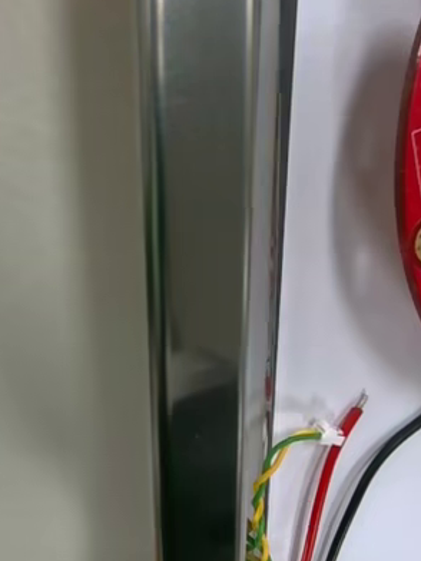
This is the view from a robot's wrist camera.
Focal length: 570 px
I want the one farther from the camera, the surface at 337,410 or the surface at 98,50.
the surface at 337,410

How far apart, point to point, are the surface at 299,487 and the surface at 274,334? A rough figure will do.
roughly 40 mm

Distance of the surface at 59,153 from the lens? A rough figure will do.
roughly 98 mm

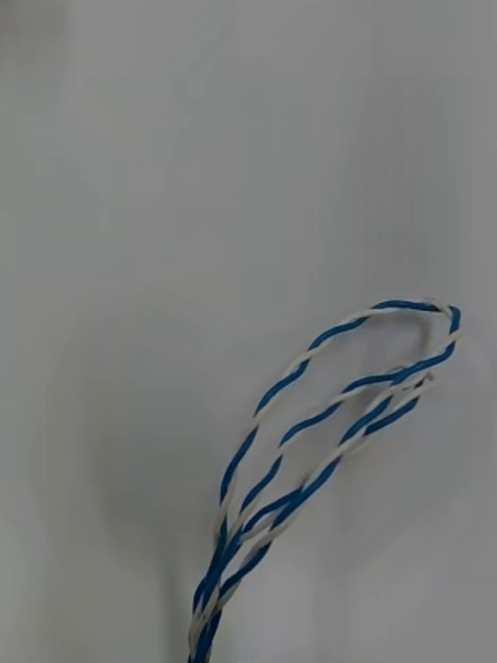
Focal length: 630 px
How far apart, point to point, are the surface at 346,221 and the surface at 45,659? A rough figure will do.
roughly 109 mm

Distance of the surface at 362,416 from the lens? A rough figure will do.
roughly 117 mm

